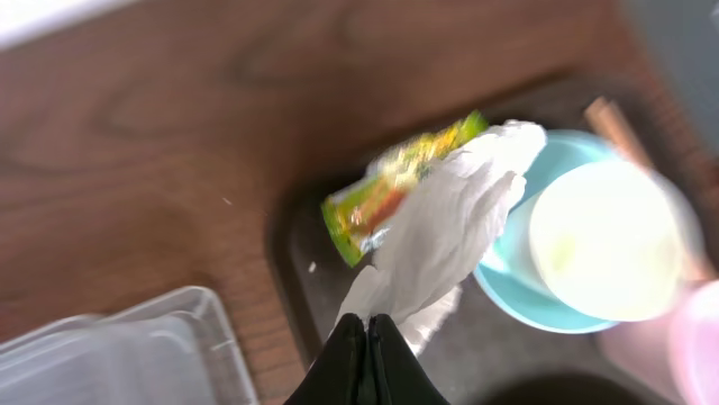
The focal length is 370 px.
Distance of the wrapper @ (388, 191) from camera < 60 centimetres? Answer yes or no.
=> Yes.
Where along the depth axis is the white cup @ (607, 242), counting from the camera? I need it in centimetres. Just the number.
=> 17.8
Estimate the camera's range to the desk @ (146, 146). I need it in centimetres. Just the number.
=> 28.7
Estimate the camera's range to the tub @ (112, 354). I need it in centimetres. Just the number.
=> 25.5
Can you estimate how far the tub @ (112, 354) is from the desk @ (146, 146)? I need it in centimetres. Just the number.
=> 15.5
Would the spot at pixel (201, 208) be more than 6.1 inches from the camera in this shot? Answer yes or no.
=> Yes.
